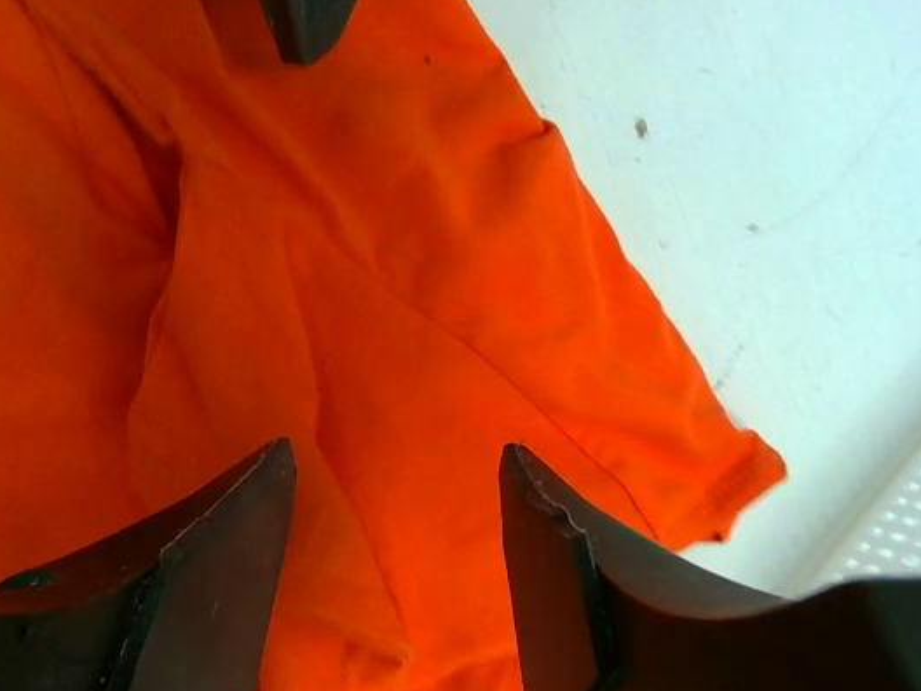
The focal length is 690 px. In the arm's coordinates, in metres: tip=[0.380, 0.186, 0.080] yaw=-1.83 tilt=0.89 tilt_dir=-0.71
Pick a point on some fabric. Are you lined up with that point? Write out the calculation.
Fabric: at (166, 250)
Where the gripper would land, going straight down: (328, 428)
Gap right in the picture: about -0.040 m
Gap up in the picture: about 0.045 m
Picture right, in the arm's axes = (cos(yaw), sin(yaw)) = (cos(-1.83), sin(-1.83)) = (-0.256, -0.967)
Picture up, in the arm's axes = (-sin(yaw), cos(yaw)) = (0.967, -0.256)
Move = gap right * picture right + gap up * picture up = -0.040 * (-0.256, -0.967) + 0.045 * (0.967, -0.256) = (0.054, 0.027) m
New position = tip + move = (0.380, 0.186) + (0.054, 0.027) = (0.434, 0.213) m
Distance to move = sqrt(0.054^2 + 0.027^2) = 0.060 m
Lined up (within 0.02 m)? 0.060 >= 0.02, so no
